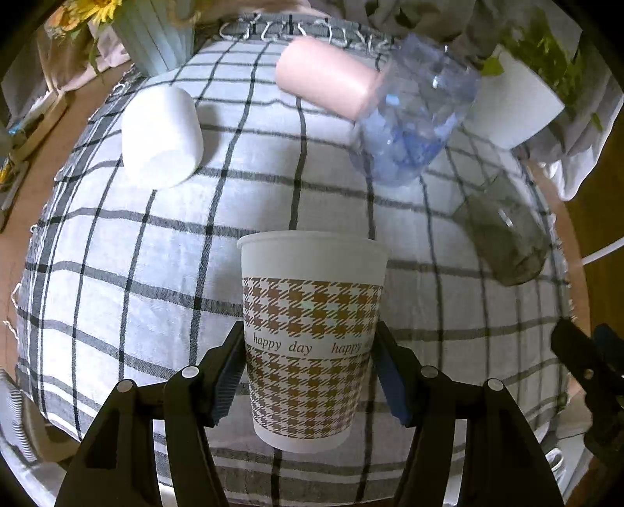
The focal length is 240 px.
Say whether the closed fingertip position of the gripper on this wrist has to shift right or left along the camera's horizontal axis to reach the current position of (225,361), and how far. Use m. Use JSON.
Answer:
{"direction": "left", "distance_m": 0.031}

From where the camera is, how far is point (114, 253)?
14.3 cm

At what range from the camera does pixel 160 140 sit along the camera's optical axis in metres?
0.121

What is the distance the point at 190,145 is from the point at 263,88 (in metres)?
0.150

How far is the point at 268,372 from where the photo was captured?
0.084 m

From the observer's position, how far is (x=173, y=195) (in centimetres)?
16.4

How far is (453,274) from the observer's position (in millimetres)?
175

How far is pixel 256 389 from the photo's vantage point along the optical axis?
0.294ft

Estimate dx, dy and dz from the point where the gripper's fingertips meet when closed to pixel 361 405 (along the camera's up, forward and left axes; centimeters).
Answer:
(-5.8, 0.5, -3.5)

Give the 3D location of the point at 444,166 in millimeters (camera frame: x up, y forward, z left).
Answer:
(106, 214, -146)

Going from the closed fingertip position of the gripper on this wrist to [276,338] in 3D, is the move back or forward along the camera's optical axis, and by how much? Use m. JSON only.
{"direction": "back", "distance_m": 0.049}

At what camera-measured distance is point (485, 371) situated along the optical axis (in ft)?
0.496

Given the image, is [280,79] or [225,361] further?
[280,79]

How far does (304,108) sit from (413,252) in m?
0.180

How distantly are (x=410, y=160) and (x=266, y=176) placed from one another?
0.110 metres

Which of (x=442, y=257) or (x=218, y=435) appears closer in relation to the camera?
(x=218, y=435)

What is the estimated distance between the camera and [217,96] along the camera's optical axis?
0.681 ft

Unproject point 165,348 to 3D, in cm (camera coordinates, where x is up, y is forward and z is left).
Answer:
(-5.6, 13.1, 9.4)

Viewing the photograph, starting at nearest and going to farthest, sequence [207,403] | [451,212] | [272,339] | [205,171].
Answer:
[207,403]
[272,339]
[205,171]
[451,212]

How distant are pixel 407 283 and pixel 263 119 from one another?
0.197 m

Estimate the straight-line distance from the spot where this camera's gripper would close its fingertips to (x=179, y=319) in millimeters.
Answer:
85

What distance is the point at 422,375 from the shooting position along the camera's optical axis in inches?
2.79

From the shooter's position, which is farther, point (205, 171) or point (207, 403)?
point (205, 171)

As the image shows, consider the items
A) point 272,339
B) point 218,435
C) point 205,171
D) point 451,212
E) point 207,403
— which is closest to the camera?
point 207,403

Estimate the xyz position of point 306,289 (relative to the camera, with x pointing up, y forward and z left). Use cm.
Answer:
(-0.8, 7.8, 0.1)

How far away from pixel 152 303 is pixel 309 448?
0.132 m

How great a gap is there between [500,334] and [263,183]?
0.250 meters
